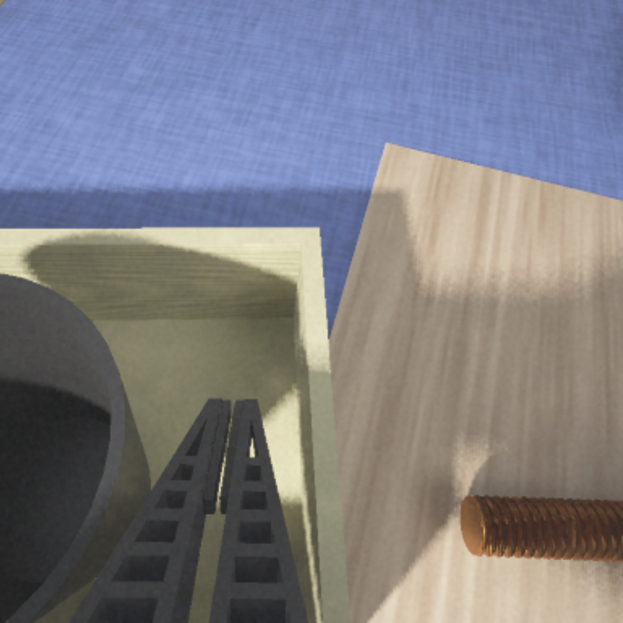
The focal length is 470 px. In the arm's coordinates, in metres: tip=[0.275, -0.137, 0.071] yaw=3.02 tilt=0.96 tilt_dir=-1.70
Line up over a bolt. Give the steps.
Bolt: pixel (584, 529)
Going straight down, the gripper lands at: (245, 455)
Error right in the image ≈ 0.115 m
Error up in the image ≈ -0.025 m
Image right, in the arm's axes = (cos(yaw), sin(yaw)) = (cos(3.02), sin(3.02)) = (-0.993, 0.121)
Image up, in the arm's axes = (-sin(yaw), cos(yaw)) = (-0.121, -0.993)
Move = error right × image right + error up × image up = 0.115 × (-0.993, 0.121) + (-0.025) × (-0.121, -0.993) = (-0.111, 0.039) m
New position = tip + move = (0.275, -0.137) + (-0.111, 0.039) = (0.164, -0.098) m
Distance to move = √((-0.111)² + 0.039²) = 0.118 m
Lined up to begin with (within 0.02 m)? 0.118 ≥ 0.02, so no
